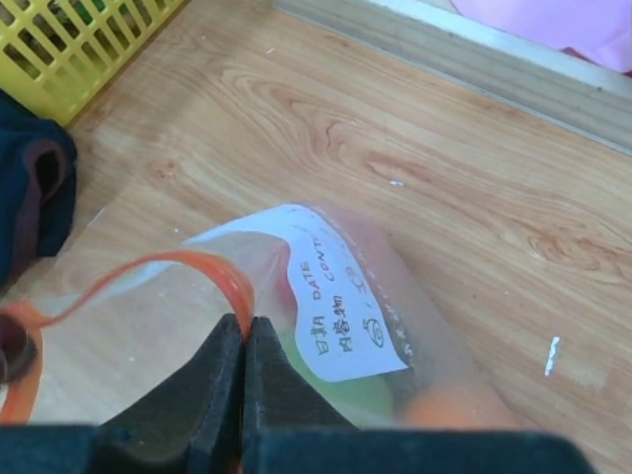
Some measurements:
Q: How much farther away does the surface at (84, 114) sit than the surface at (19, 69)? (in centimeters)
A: 8.9cm
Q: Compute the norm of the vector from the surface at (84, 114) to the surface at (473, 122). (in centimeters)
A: 32.4cm
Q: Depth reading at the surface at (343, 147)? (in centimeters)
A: 44.4cm
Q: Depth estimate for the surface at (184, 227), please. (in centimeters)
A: 43.7cm
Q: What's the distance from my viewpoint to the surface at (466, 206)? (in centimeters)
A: 41.4cm
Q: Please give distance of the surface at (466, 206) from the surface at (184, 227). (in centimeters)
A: 20.8cm
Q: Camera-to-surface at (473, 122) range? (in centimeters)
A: 43.8cm
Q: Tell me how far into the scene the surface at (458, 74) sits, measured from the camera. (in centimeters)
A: 44.4cm
